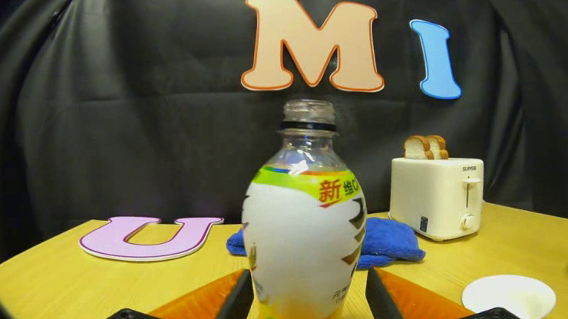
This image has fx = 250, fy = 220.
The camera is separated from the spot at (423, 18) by 24.0 in.
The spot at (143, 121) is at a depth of 23.5 in.
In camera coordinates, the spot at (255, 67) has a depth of 22.8 in.
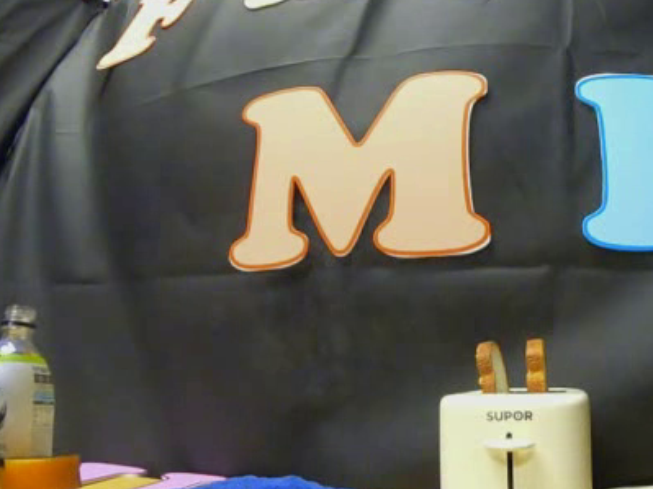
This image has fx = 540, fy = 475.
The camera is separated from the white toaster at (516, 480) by 14.0 in.
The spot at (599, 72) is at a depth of 26.7 in.
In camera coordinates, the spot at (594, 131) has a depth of 25.8 in.
